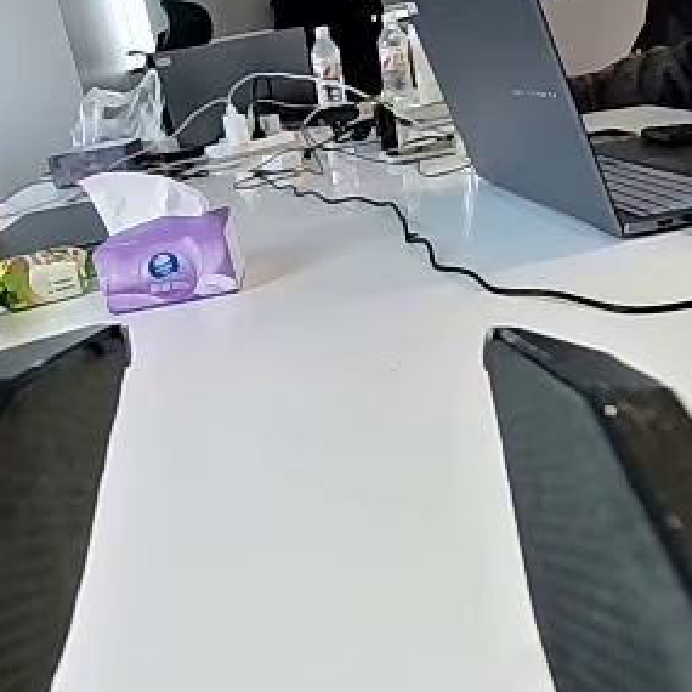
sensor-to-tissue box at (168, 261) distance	659mm
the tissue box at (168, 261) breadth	74mm
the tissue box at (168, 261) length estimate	127mm
